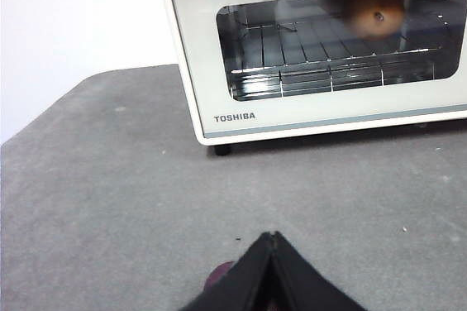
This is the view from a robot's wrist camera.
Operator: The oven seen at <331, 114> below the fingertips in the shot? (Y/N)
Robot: N
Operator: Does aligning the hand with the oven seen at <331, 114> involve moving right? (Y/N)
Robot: Y
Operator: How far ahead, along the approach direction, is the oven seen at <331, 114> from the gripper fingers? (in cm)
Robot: 27.5 cm
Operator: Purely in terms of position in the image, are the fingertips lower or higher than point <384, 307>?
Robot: higher
